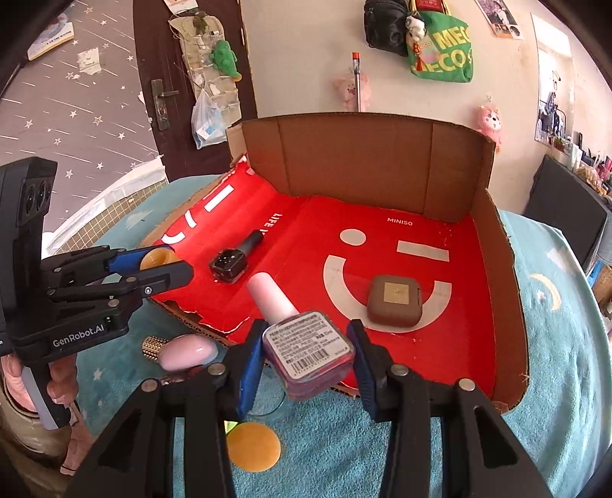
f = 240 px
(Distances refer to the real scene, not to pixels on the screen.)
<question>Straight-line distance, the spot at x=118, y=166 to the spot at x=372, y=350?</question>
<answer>0.977 metres</answer>
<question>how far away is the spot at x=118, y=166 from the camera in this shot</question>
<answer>0.602 metres</answer>
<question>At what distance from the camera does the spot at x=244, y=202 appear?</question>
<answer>0.339 metres</answer>
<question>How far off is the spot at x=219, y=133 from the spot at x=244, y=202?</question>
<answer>0.912 metres</answer>
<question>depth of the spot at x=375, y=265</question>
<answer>0.246 metres</answer>
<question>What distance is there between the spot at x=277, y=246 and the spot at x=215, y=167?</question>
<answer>1.112 metres</answer>
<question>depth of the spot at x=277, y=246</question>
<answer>0.278 metres</answer>
